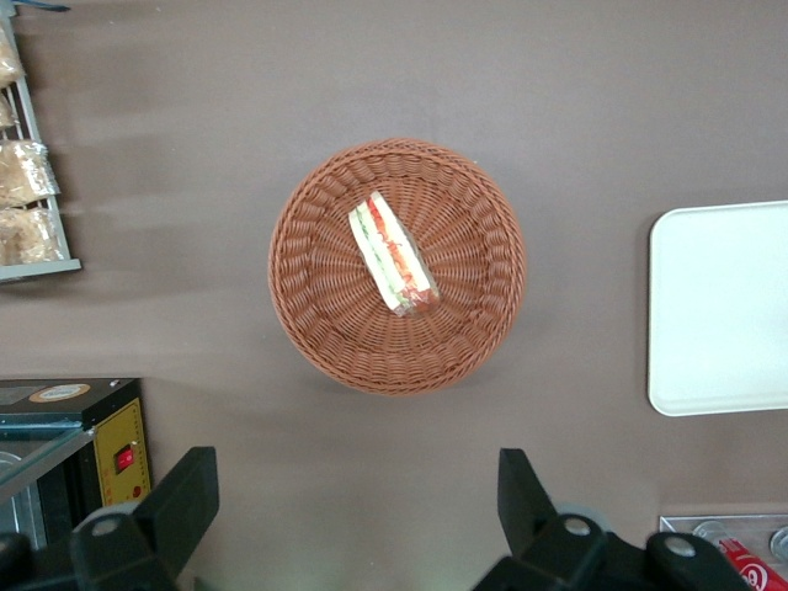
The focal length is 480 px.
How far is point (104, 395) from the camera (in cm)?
54.7
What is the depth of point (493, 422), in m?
0.63
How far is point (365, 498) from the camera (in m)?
0.65
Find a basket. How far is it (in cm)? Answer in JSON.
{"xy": [458, 216], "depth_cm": 57.4}
